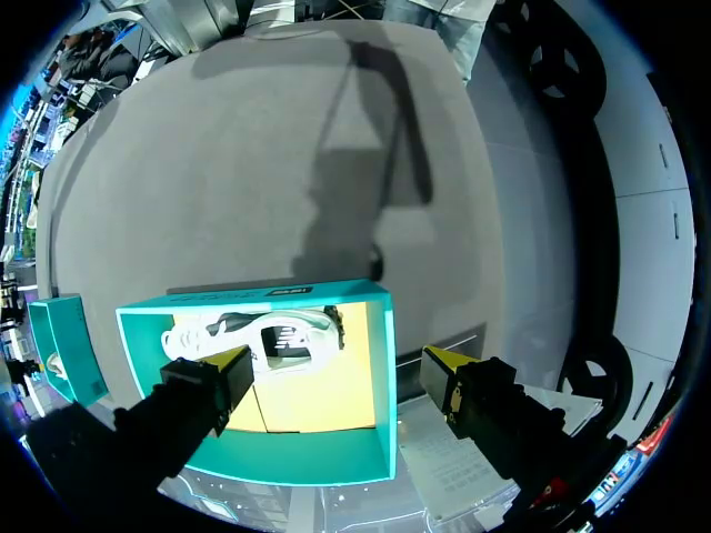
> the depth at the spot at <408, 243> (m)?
About 0.367 metres.
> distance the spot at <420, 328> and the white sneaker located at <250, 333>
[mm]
I'd say 268 millimetres.
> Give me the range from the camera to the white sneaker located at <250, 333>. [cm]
The depth is 26.0 centimetres.
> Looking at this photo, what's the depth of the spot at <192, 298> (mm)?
It's about 283 millimetres away.
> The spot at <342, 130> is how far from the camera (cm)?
Estimated at 35.0 centimetres.
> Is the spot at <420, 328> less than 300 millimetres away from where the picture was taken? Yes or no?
No
